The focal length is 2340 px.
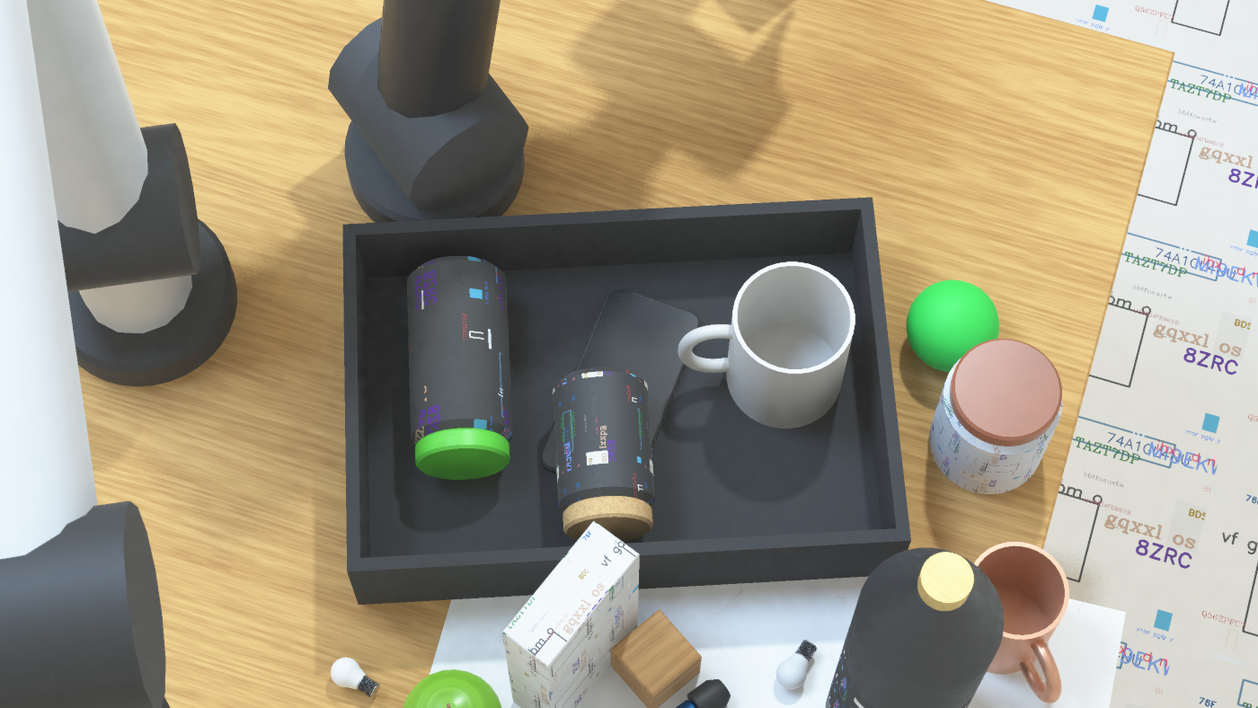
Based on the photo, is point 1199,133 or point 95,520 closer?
point 95,520

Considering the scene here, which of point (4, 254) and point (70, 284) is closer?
point (4, 254)

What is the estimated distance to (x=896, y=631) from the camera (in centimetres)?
136.2

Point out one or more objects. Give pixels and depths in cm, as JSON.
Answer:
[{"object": "jar", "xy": [459, 367], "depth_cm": 162.8}, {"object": "block", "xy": [655, 660], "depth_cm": 157.7}]

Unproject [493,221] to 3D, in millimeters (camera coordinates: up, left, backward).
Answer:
(95, 97, -1672)

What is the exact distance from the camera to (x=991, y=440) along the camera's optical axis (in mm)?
1585

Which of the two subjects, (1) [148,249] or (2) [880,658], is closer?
(2) [880,658]

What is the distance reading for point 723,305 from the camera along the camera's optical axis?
1.726 m

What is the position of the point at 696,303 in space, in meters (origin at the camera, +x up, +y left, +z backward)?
(0.037, -0.050, -1.727)

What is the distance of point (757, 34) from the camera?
1.824 m

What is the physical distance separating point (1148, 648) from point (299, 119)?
1.074 meters

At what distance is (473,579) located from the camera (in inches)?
62.97

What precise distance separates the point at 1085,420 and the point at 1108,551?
0.145 metres

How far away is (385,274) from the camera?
173.0 centimetres

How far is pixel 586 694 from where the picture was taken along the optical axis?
161.3 cm

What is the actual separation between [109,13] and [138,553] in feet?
2.611

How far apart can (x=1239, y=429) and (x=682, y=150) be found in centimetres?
93.0

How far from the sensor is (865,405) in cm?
169.5
